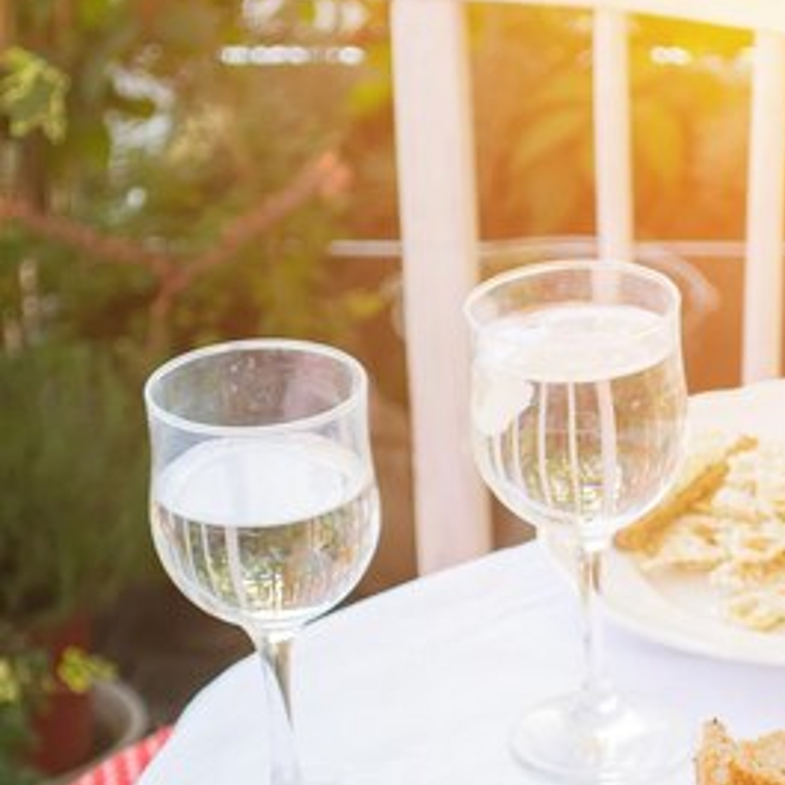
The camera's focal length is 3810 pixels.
I'd like the distance from the camera to the wine glass near (585, 463). No need to be exact.
=> Its depth is about 139 cm.
At what distance from the camera does the spot at (232, 721) appear? No need to be exact.
=> It's roughly 147 cm from the lens.
Checking: how far is the spot at (750, 546) from my camera right now? No need to be exact.
=> Roughly 153 cm from the viewpoint.
Where along the depth axis is the spot at (508, 617), counting from the camera? No need to be exact.
=> Depth: 154 cm.
i need the depth for the spot at (345, 493)
No need to be exact.
=> The depth is 136 cm.
